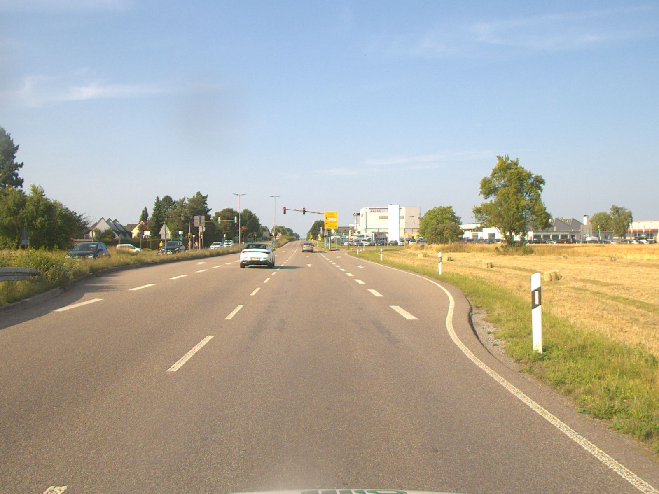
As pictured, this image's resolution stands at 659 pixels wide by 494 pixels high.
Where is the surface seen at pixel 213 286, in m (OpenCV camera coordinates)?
(-3.81, 1.25, 21.73)

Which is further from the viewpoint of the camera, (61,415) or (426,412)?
(426,412)

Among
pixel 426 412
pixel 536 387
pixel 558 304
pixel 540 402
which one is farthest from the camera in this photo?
pixel 558 304

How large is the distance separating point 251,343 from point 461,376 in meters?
3.42

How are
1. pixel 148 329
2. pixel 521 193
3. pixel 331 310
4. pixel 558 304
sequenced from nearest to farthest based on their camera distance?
pixel 148 329 → pixel 331 310 → pixel 558 304 → pixel 521 193

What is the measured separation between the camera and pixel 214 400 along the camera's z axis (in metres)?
6.43

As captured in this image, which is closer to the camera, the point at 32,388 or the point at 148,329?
the point at 32,388

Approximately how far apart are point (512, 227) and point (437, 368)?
59.0 m

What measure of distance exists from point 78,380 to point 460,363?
4.66m

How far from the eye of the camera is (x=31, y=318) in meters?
12.5

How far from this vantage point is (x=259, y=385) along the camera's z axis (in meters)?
7.12

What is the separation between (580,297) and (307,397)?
1622 cm

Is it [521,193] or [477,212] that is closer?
[521,193]

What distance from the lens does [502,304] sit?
16.6 metres

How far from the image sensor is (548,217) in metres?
61.2

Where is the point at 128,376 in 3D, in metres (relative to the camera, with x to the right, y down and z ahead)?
(-2.23, 1.36, 7.35)

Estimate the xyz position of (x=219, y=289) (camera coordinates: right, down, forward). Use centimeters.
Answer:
(-344, 127, 2076)

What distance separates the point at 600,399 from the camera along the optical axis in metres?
6.50

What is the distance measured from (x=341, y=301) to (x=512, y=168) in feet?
170

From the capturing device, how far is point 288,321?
12697mm

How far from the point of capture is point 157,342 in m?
9.90

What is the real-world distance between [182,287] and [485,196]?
1924 inches

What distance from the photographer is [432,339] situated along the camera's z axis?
35.5 feet
